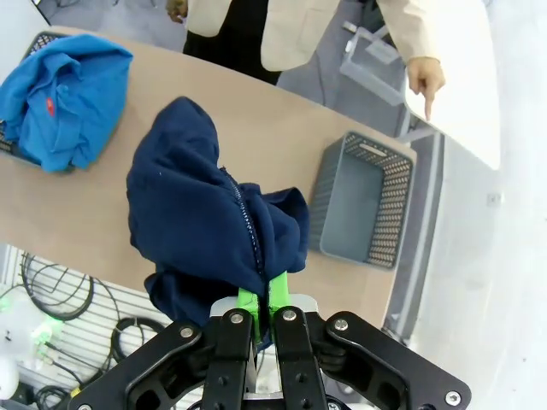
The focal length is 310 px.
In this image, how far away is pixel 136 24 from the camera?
150.5 centimetres

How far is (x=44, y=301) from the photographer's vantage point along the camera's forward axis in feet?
2.255

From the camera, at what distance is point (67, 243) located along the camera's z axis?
2.014 ft

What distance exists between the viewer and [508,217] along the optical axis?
1.401 meters

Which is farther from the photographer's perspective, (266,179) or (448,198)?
(448,198)

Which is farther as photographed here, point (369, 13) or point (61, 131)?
point (369, 13)

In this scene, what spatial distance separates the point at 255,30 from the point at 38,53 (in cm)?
57.4

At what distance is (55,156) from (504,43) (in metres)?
2.589

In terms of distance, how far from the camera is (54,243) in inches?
23.71

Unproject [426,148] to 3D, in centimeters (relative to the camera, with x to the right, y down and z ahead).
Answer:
(114.0, -47.4, 210.3)

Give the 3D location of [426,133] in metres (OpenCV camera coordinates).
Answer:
(0.665, -0.340, 1.216)

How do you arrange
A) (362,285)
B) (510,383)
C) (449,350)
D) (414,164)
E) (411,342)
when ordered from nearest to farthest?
(414,164)
(362,285)
(510,383)
(449,350)
(411,342)

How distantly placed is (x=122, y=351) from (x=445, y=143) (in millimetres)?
2395

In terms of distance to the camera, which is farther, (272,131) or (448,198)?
(448,198)

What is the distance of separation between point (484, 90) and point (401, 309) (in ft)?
4.865

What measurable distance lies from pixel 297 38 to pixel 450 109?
0.655 meters

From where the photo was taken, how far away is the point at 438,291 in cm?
178.8

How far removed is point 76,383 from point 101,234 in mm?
499

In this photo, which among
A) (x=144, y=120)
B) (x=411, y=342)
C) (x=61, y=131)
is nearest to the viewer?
(x=61, y=131)

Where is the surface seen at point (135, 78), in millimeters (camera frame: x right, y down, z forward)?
(-346, -335, 680)

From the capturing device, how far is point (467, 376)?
132.2 cm

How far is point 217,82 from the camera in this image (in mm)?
743

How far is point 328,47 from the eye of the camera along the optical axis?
1888 mm
